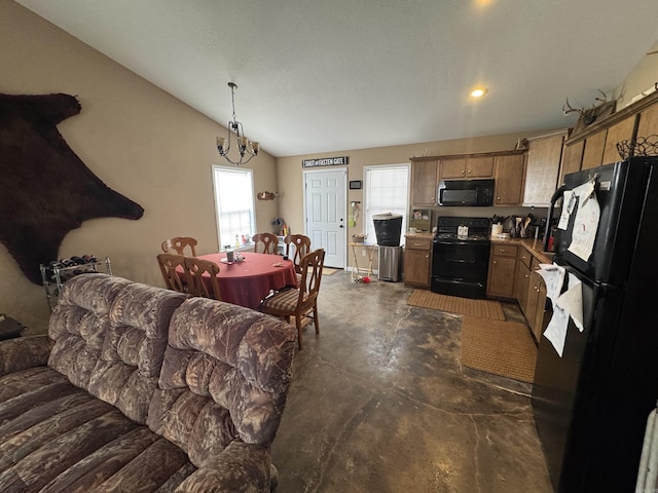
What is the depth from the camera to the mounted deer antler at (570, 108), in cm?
282.1
